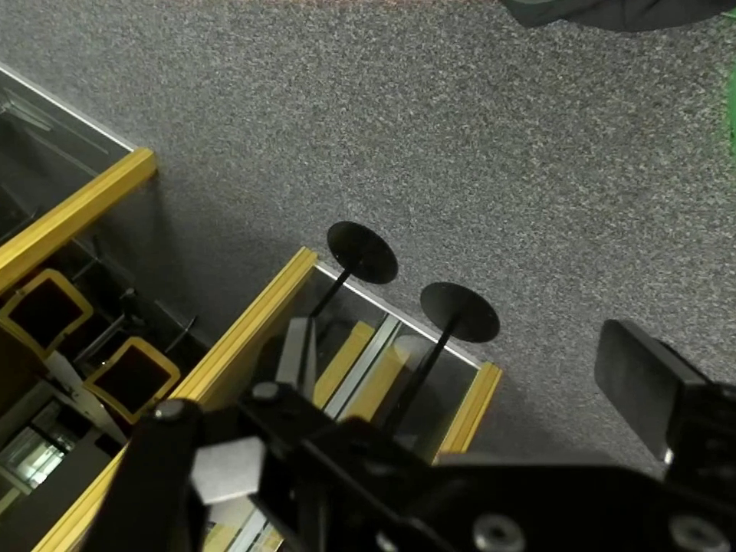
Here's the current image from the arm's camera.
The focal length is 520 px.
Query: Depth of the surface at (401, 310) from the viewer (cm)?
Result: 237.7 cm
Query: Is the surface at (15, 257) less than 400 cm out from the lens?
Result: yes
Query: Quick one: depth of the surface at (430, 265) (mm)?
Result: 2047 mm
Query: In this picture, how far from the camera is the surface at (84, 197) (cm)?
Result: 232.7 cm
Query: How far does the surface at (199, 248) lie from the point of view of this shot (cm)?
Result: 299.7 cm
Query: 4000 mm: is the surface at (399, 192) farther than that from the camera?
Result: no
